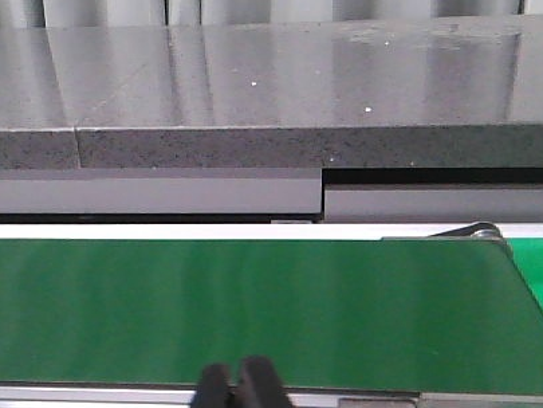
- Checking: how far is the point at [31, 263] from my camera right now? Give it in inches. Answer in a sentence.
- The point at [31, 263] appears at a camera distance of 16.1 inches.
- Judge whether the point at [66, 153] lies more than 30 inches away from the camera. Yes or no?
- No.
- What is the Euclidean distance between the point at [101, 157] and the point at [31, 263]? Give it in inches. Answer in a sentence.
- Going straight from the point at [101, 157] to the point at [31, 263] covers 8.1 inches.
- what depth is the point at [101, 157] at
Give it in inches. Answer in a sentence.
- In camera coordinates, the point at [101, 157] has a depth of 23.5 inches.
